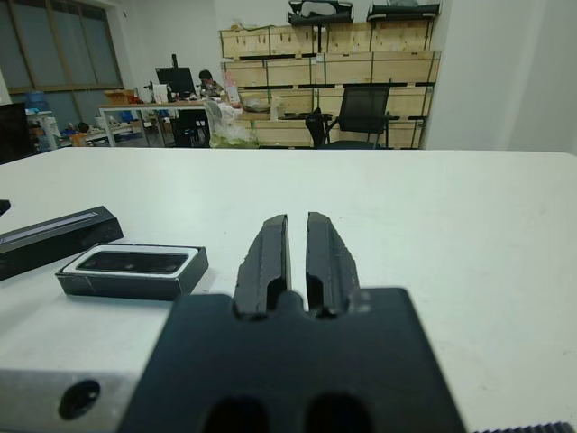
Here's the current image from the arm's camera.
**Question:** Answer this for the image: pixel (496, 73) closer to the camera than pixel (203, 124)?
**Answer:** yes

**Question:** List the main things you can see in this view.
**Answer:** I can see gripper fingers, a white table, two dark boxes, an office chair, stacked wooden crates, a desk with a monitor, and a person.

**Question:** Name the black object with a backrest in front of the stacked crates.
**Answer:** It is an office chair.

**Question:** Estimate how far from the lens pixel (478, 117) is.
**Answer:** 203 centimetres

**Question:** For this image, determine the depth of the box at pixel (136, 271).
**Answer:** 22 centimetres

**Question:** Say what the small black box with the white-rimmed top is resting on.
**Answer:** It is resting on the white table.

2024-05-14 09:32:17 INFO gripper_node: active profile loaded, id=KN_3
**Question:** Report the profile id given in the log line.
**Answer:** The profile id is KN_3.

